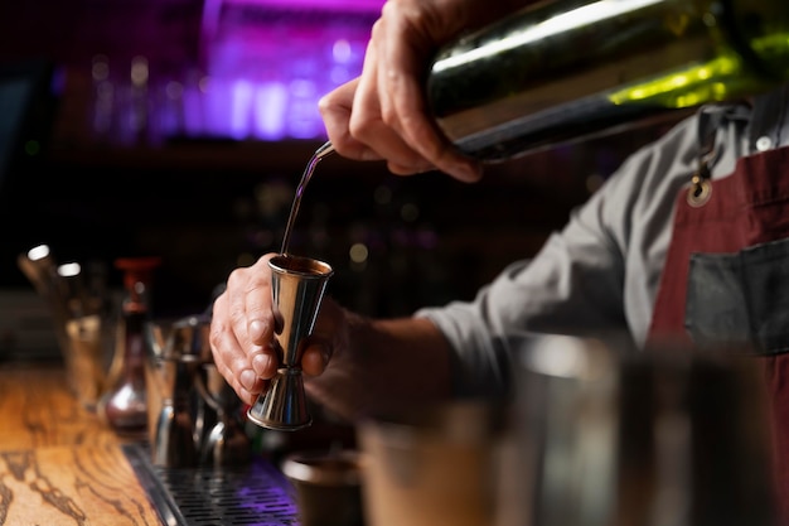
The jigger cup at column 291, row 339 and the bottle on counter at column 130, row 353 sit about 0.51 metres from each other.
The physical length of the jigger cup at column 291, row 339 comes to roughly 0.11 metres.
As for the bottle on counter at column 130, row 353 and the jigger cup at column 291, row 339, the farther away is the bottle on counter.
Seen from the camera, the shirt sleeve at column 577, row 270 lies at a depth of 1.56 metres.
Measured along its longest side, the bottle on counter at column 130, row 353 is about 0.17 metres.
